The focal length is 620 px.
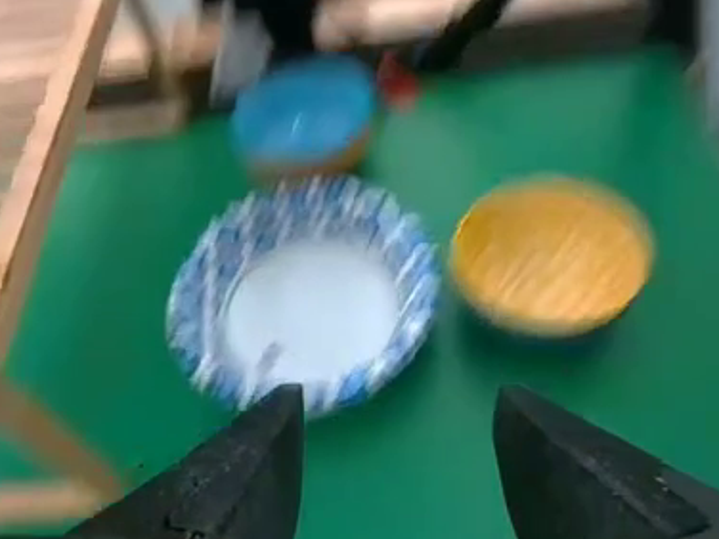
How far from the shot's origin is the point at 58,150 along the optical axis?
352 mm

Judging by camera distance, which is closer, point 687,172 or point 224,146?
point 687,172

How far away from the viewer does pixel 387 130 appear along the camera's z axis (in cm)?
57.6

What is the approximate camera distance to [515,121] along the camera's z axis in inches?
22.20

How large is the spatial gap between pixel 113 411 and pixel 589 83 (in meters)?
0.498

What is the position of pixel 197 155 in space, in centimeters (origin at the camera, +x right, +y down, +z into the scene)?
(-15.2, -10.6, 58.2)

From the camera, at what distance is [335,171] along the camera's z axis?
19.81 inches

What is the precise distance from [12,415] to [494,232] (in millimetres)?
315

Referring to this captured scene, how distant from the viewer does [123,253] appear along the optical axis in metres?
0.518

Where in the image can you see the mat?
(385, 469)

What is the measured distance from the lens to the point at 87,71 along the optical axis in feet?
1.315

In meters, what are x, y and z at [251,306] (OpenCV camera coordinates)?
(-0.081, 0.028, 0.461)

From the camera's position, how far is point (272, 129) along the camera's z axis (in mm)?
542

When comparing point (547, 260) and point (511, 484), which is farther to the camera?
point (547, 260)

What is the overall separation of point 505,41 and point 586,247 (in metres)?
0.281

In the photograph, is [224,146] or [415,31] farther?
[415,31]

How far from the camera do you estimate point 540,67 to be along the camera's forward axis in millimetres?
606

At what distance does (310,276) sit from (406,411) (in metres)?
0.131
